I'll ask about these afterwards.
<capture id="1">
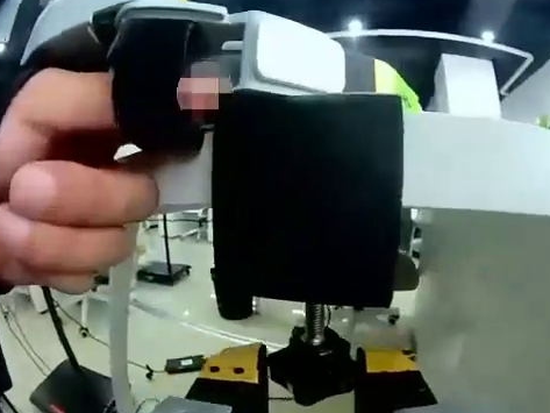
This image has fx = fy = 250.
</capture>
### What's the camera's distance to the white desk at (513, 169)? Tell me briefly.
Somewhere near 3.9cm.

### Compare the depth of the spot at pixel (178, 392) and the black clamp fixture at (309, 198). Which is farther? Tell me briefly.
The farther one is the spot at pixel (178, 392).

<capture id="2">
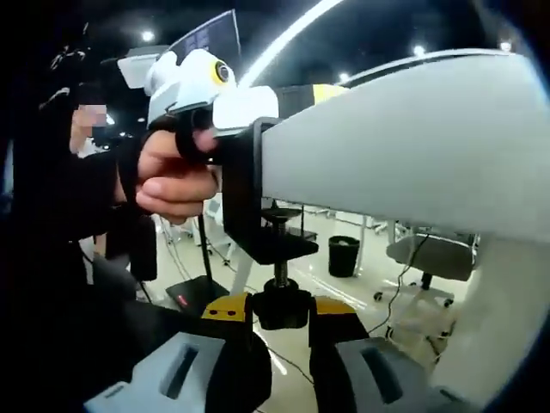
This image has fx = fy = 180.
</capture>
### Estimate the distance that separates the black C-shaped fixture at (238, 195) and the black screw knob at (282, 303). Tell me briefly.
That's roughly 6.4cm.

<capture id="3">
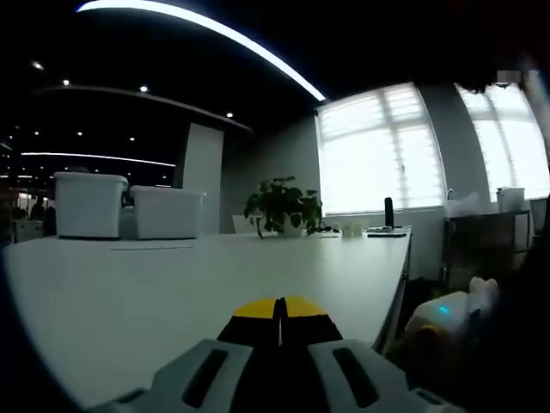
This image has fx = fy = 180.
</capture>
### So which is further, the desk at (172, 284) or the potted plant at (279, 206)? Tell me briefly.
The potted plant is more distant.

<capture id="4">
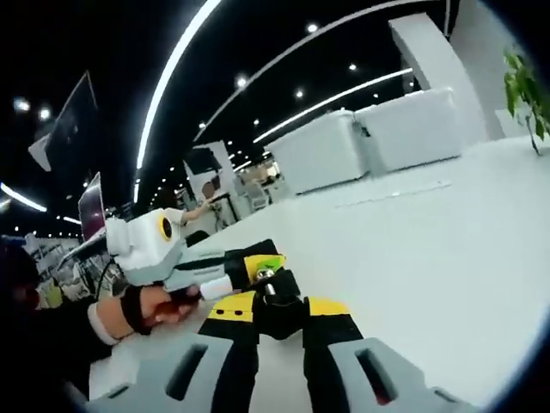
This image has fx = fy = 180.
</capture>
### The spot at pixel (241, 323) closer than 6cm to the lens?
No.

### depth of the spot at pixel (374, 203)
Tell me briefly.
Depth: 34.6cm.

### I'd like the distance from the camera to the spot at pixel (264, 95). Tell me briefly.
The spot at pixel (264, 95) sits about 357.6cm away.

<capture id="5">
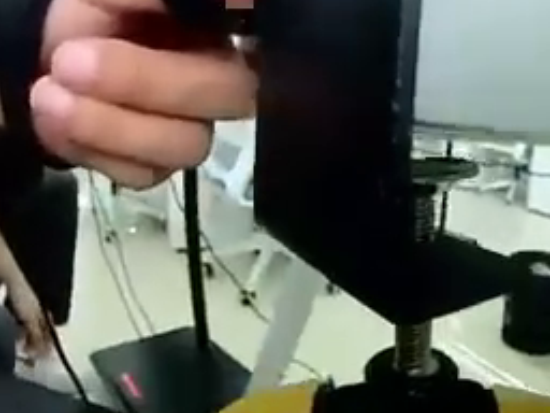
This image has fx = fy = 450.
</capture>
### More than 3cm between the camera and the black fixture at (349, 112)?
Yes.

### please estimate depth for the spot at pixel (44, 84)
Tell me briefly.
About 11.5cm from the camera.

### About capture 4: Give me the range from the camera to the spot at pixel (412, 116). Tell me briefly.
The camera is 42.7cm from the spot at pixel (412, 116).

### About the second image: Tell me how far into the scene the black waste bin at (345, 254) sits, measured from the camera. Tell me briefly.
It's roughly 133.2cm from the lens.

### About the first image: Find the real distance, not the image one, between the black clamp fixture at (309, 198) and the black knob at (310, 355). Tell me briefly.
They're about 7.0cm apart.

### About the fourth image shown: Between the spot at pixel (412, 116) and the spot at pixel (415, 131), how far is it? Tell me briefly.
Estimated: 5.2cm.

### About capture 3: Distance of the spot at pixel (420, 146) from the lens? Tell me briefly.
Depth: 166.4cm.

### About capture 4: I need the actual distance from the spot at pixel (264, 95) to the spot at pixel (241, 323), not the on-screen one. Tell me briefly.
I get 439.2cm.

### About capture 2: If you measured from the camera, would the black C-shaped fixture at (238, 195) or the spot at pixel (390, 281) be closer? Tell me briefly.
the black C-shaped fixture at (238, 195)

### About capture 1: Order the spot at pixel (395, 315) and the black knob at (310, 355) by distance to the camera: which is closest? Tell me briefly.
The nearer one is the black knob at (310, 355).

